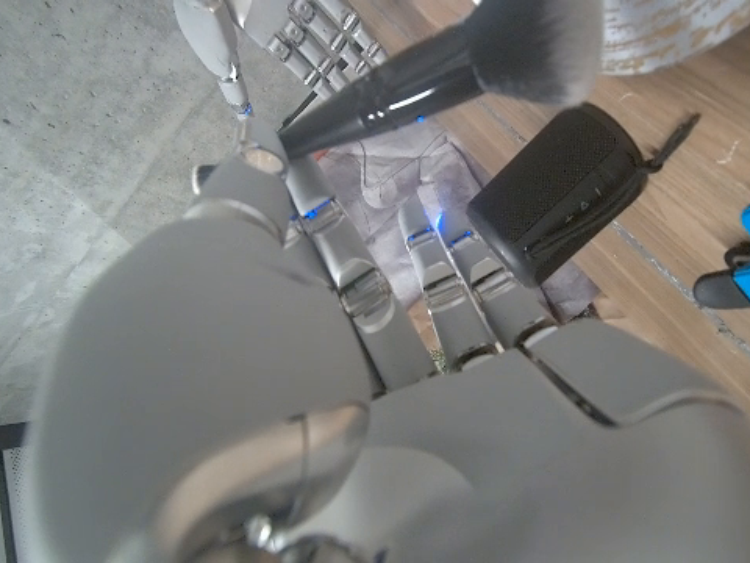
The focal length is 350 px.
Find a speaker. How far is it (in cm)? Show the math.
Pixel: (571, 180)
Endpoints: (541, 130), (620, 210)
Size in pixels = sqrt((620 - 541)^2 + (210 - 130)^2) = 112 px
Physical size ≈ 7.2 cm
Depth = focal length * physical size / size in pixels = 350 * 7.2 / 112 = 22.5 cm
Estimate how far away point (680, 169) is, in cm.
19.6
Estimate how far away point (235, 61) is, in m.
0.32
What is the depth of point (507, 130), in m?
0.40
